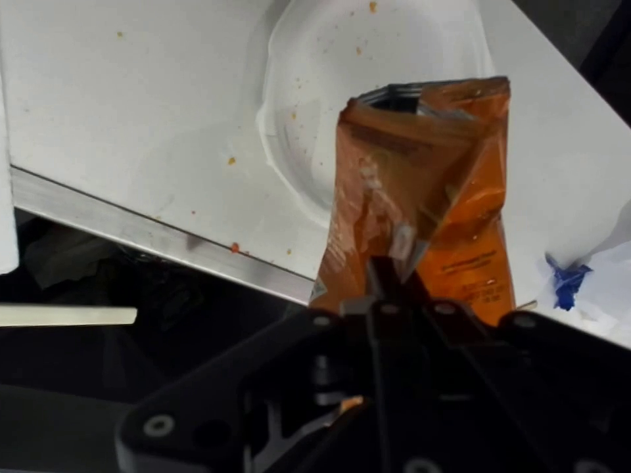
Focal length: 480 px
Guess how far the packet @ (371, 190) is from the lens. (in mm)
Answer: Somewhere near 161 millimeters.
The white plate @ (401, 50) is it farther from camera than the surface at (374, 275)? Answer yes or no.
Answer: Yes
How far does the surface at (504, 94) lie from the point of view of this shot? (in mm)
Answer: It's 156 millimeters away.
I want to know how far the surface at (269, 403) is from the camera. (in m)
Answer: It's about 0.102 meters away.
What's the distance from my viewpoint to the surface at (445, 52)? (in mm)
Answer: Approximately 277 millimeters.
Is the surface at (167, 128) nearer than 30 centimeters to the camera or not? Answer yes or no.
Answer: Yes
